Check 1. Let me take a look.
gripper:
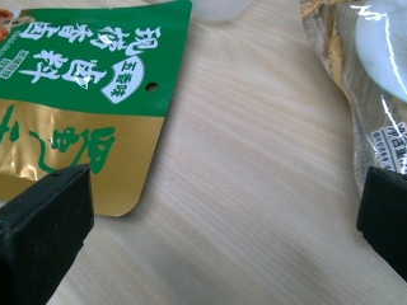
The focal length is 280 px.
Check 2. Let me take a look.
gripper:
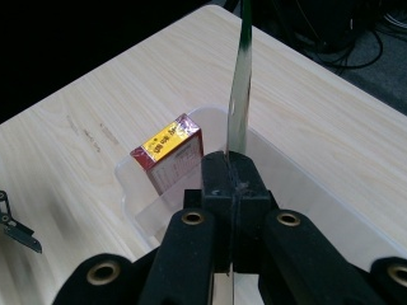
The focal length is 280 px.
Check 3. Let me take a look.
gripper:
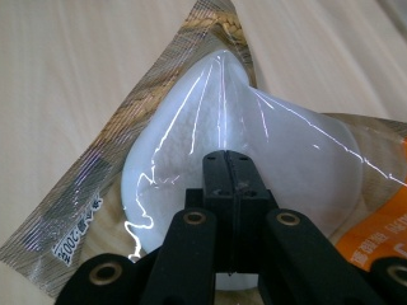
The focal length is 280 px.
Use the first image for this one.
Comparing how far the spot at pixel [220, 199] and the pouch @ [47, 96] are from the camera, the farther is the pouch @ [47, 96].
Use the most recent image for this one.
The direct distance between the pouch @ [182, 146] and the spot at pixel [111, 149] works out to 1.3 inches.
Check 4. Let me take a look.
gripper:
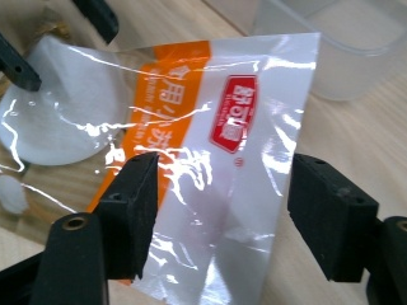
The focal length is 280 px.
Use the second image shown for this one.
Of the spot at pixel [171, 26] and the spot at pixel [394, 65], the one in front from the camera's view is the spot at pixel [171, 26].
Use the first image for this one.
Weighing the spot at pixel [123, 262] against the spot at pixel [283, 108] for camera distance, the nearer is the spot at pixel [123, 262].
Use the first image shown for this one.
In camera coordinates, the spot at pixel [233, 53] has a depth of 7.5 inches.
